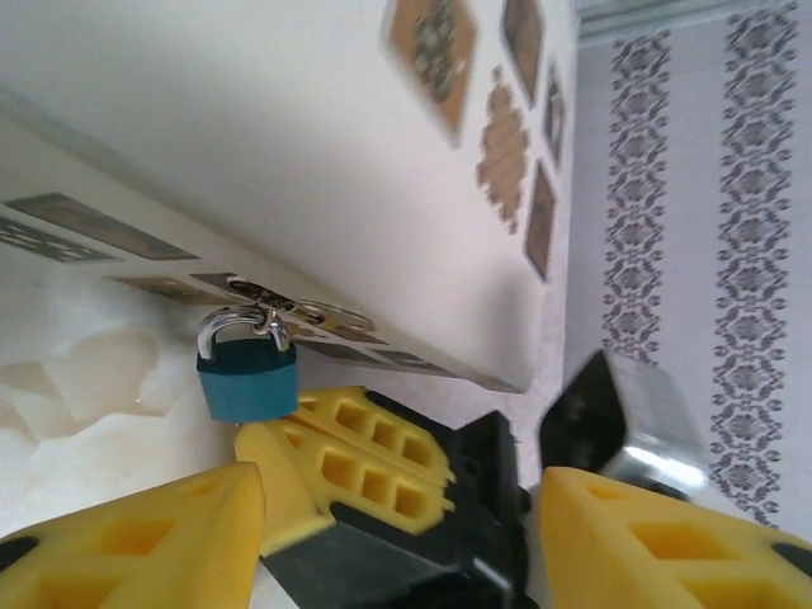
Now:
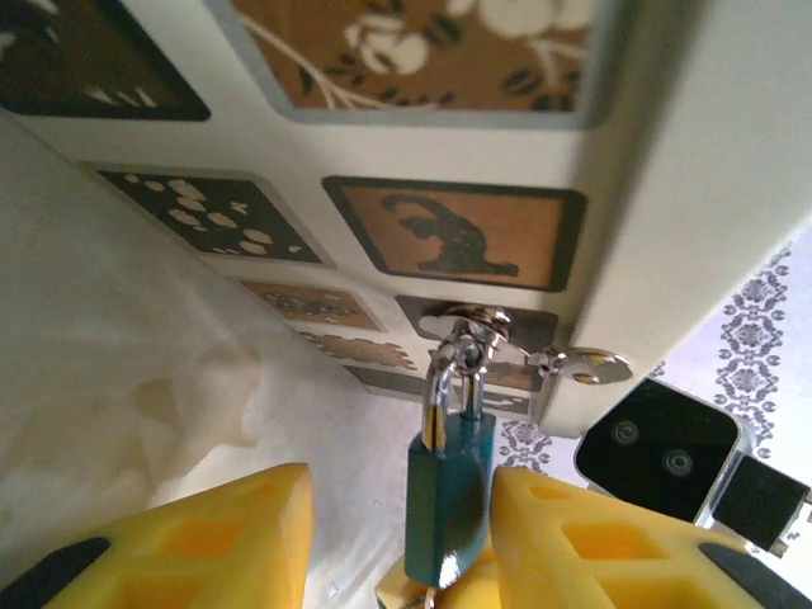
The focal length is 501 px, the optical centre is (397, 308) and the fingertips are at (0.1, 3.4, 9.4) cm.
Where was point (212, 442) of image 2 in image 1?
[104, 409]
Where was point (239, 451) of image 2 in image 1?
[141, 419]
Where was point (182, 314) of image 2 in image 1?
[44, 310]
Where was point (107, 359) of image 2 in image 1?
out of view
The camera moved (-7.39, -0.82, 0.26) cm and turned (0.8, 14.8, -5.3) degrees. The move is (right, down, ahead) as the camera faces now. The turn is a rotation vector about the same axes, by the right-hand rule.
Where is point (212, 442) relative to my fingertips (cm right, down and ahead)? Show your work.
In image 1: (104, 409)
Lens distortion: small
With the camera's turn undone = (104, 409) rotated by (-0.8, -14.8, 5.3) degrees = (-119, 399)
Parallax in x = -119 - 212 = -331 px
Pixels from centre = -119 - 397 = -516 px
Depth = (focal length × move right - pixels from centre × move ahead) / parallax = (501 × (-7.39) - (-516) × 0.26) / (-331) = (-3702.39 - (-134.16)) / (-331) = -3568.23 / (-331) = 10.8 cm
Right of the camera = (x - centre x) × depth / focal length = (212 - 397) × 10.8 / 501 = -4.0 cm
Down from the camera = (y - centre y) × depth / focal length = (442 - 308) × 10.8 / 501 = 2.9 cm
Offset = (right, down, depth) - fingertips = (-4.0, 2.9, 10.8) - (0.1, 3.4, 9.4) = (-4.1, -0.5, 1.4) cm
Is that point where the fingertips would close? maybe
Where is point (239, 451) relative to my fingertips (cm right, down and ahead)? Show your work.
In image 1: (141, 419)
Lens distortion: small
With the camera's turn undone = (141, 419) rotated by (-0.8, -14.8, 5.3) degrees = (-66, 413)
Parallax in x = -66 - 239 = -305 px
Pixels from centre = -66 - 397 = -463 px
Depth = (focal length × move right - pixels from centre × move ahead) / parallax = (501 × (-7.39) - (-463) × 0.26) / (-305) = (-3702.39 - (-120.38)) / (-305) = -3582.01 / (-305) = 11.7 cm
Right of the camera = (x - centre x) × depth / focal length = (239 - 397) × 11.7 / 501 = -3.7 cm
Down from the camera = (y - centre y) × depth / focal length = (451 - 308) × 11.7 / 501 = 3.3 cm
Offset = (right, down, depth) - fingertips = (-3.7, 3.3, 11.7) - (0.1, 3.4, 9.4) = (-3.8, -0.1, 2.3) cm
Is that point where the fingertips would close? no
